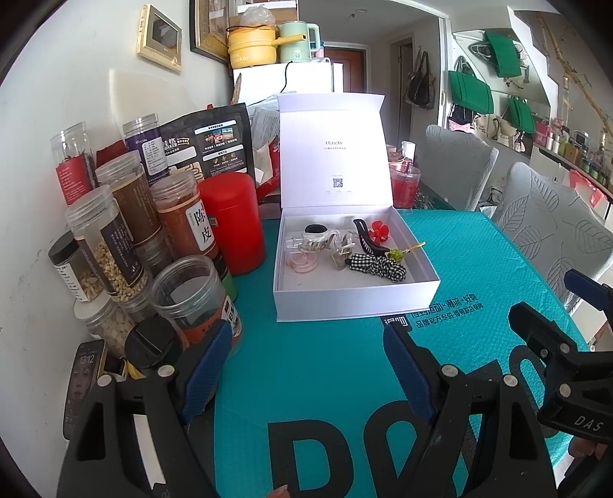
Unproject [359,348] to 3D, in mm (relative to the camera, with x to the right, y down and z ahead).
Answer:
(67, 109, 270)

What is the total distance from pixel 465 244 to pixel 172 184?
0.53 meters

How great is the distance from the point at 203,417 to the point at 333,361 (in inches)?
6.63

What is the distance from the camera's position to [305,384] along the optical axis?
23.6 cm

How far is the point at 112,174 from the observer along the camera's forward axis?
0.553 feet

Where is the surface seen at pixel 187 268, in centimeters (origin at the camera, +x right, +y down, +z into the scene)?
(-13.8, 1.1, 25.2)

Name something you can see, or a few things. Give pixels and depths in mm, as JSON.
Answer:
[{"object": "red canister", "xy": [234, 222], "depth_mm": 322}, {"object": "teal mat", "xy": [326, 364], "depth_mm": 256}, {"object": "white box", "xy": [356, 303], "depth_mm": 289}]

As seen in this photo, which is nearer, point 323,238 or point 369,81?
point 323,238

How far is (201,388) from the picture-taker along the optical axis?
0.07 metres

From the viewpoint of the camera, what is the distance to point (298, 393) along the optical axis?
22.8 cm

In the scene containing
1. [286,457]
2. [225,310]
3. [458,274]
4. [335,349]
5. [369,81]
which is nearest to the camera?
[286,457]

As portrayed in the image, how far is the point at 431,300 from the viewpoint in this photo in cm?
29.4

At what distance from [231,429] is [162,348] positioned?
11.8 cm

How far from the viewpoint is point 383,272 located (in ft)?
1.15

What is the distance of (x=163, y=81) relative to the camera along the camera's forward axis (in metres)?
0.37

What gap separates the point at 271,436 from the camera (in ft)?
0.62

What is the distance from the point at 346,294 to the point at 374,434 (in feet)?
0.55

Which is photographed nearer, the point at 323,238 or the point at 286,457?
the point at 286,457
